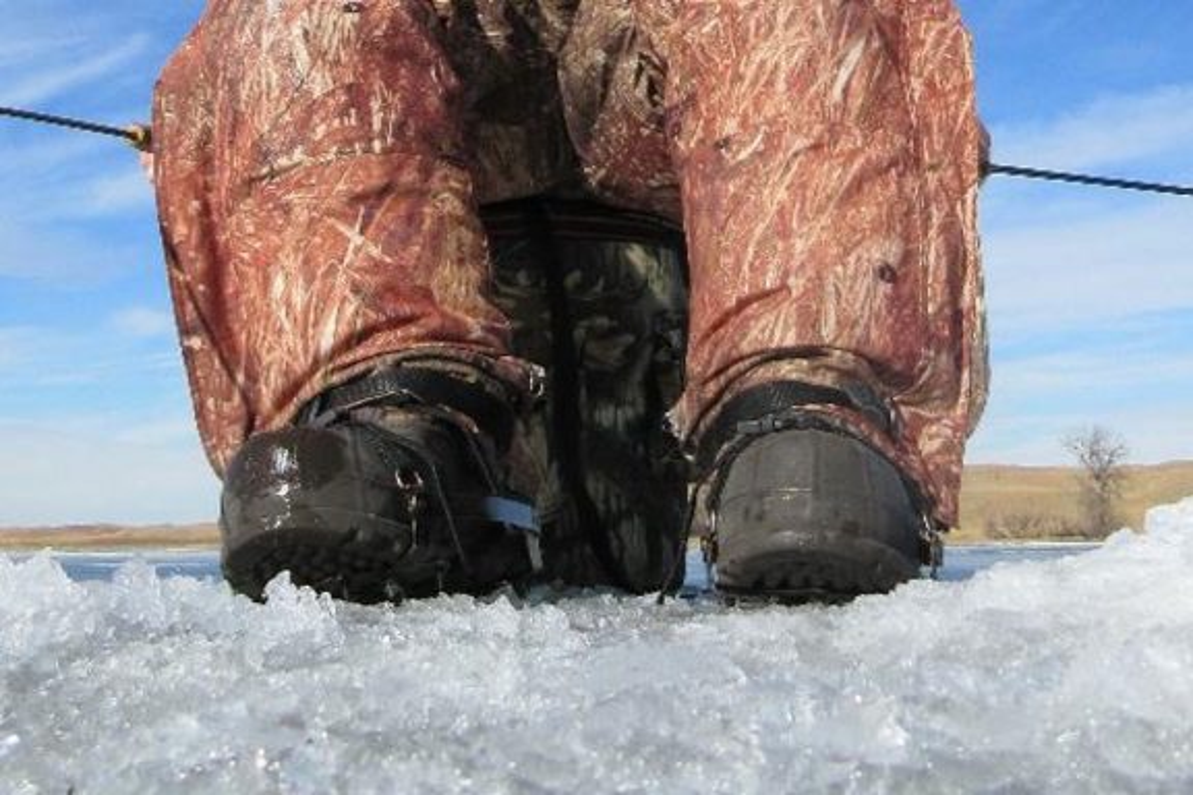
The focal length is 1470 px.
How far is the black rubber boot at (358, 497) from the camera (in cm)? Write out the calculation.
Edges: (219, 509), (534, 509)
Real span ≈ 29.0 cm
Span in pixels = 534 - 219 = 315 px
Distance from the camera = focal length * real span / span in pixels = 1470 * 29.0 / 315 = 135.3 cm
